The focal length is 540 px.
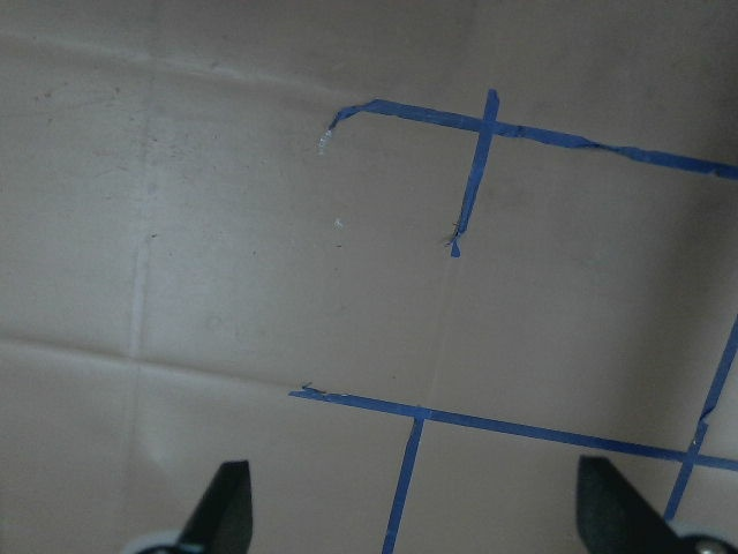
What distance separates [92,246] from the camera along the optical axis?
0.431m

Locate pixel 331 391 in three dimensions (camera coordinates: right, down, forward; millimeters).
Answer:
(-34, 98, 458)

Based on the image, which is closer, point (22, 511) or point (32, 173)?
point (32, 173)

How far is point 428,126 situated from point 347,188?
77mm

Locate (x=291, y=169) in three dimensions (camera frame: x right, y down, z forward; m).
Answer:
(-0.062, -0.083, 0.414)

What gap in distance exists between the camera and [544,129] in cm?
40.4

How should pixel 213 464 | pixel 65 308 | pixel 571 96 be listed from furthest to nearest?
1. pixel 213 464
2. pixel 65 308
3. pixel 571 96

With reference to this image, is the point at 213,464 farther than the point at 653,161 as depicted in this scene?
Yes

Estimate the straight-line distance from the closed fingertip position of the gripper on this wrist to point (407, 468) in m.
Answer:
0.334

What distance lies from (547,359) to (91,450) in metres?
0.405

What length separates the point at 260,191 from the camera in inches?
16.47

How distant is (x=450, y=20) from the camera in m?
0.387

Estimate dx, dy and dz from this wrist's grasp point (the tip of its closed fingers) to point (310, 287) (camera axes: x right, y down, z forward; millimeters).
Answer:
(-61, -49, 276)

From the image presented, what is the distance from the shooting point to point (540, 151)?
40.7 cm

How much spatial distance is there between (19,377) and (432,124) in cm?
40.8

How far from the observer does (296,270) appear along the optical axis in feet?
1.421

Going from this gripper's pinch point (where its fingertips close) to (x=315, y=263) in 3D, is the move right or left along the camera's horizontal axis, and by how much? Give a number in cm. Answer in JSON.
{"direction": "left", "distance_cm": 5.7}

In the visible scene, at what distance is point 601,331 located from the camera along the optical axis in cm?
44.1

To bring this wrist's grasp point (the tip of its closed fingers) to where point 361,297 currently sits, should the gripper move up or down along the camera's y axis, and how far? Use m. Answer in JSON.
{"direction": "up", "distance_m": 0.041}

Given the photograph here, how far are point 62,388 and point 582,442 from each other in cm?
45.2

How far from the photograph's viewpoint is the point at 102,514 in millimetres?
491

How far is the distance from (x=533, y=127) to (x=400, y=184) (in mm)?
108

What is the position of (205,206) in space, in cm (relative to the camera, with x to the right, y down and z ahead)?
(-13.0, -5.6, 42.2)

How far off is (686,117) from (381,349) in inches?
11.57

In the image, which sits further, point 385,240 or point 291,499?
point 291,499

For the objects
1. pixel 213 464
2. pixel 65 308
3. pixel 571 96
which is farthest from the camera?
pixel 213 464

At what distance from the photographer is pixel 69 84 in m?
0.402
